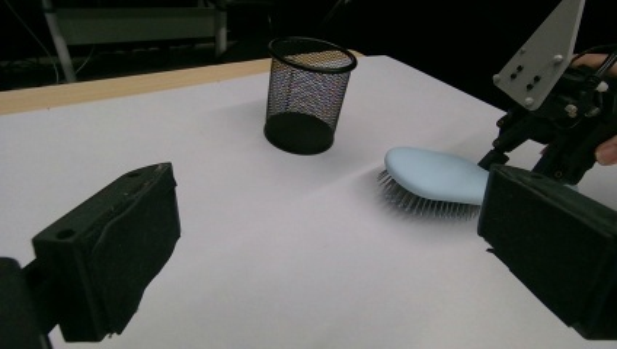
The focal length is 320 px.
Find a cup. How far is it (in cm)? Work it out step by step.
Position in the image: (291, 127)
Opposite edges: (306, 154), (313, 37)
Apparent span = √((313 − 306)² + (154 − 37)²) = 117 px
True span ≈ 12.9 cm
Depth = focal length × true span ÷ apparent span = 320 × 12.9 ÷ 117 = 35.3 cm
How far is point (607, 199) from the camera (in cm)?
37.8
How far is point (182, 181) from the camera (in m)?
0.284
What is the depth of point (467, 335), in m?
0.215
